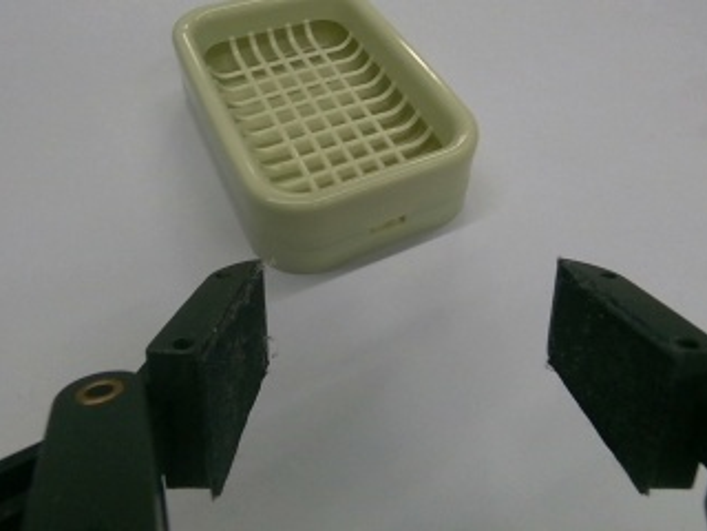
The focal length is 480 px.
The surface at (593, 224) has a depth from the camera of 18.1 centimetres.
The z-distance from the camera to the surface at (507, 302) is 16.0 centimetres.
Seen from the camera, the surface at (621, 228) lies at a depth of 18.1 centimetres.
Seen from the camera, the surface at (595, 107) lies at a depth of 22.1 centimetres.
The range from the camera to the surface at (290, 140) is 17.9 centimetres.
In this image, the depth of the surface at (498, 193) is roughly 18.8 centimetres.
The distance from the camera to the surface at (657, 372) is 6.9 centimetres.
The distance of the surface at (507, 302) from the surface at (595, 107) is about 12.2 centimetres.
